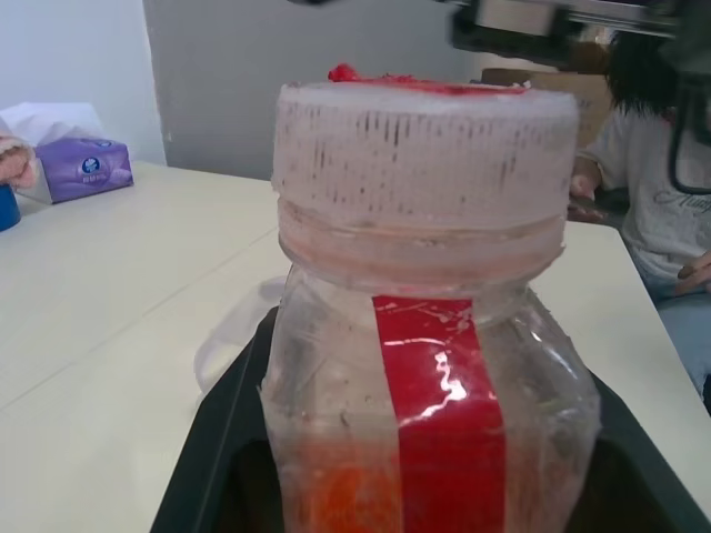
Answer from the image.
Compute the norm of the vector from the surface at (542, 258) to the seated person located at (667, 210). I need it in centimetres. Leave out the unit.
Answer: 104.0
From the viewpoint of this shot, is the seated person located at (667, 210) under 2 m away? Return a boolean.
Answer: true
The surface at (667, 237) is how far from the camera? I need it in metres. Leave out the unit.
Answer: 0.910
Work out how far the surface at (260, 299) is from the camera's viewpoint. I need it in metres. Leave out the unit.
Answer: 0.359
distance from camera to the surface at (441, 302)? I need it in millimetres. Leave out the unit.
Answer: 61
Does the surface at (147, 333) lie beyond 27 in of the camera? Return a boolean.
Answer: false
